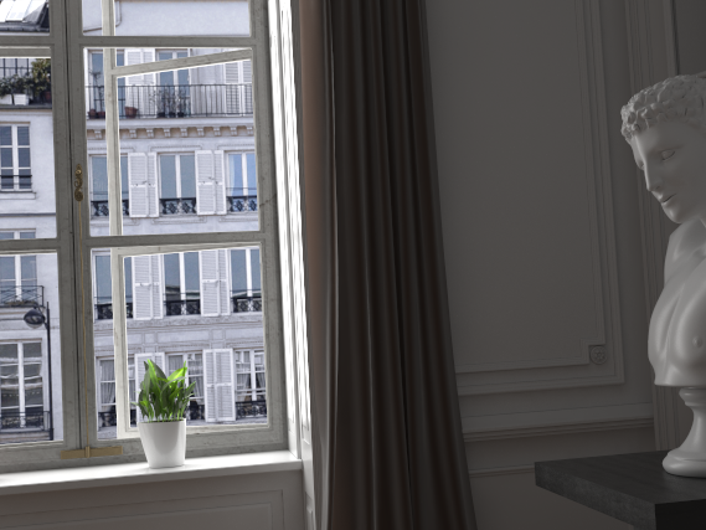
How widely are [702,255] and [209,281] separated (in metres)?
4.73

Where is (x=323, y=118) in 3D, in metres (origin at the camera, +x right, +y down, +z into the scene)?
(-0.09, -0.45, 3.39)

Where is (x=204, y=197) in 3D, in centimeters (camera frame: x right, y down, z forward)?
(-92, -42, 697)

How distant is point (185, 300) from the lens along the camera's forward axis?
22.7 ft

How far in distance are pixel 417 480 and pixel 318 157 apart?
1.03 metres

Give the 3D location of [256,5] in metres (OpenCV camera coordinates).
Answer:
(-0.36, -0.98, 4.17)

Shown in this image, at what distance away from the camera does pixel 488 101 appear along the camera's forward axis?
3.60 meters

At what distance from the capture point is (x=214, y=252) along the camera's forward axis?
695cm

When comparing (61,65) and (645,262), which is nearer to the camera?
(645,262)

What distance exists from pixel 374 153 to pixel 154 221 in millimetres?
3737

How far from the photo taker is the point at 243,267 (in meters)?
6.96

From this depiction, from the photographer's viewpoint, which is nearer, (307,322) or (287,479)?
(307,322)

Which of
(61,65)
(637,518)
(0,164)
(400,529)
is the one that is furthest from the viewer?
(0,164)

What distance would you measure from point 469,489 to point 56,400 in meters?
3.94

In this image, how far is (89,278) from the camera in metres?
4.02

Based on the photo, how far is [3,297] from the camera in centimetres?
673

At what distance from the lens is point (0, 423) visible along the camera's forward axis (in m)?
6.68

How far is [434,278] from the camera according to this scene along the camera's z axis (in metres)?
3.39

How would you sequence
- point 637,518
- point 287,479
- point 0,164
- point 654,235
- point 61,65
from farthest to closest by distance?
point 0,164 > point 61,65 > point 287,479 > point 654,235 > point 637,518

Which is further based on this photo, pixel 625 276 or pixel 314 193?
pixel 625 276

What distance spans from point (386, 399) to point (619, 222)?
39.7 inches

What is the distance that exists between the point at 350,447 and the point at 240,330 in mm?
3666

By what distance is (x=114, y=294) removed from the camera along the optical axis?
4.51 metres
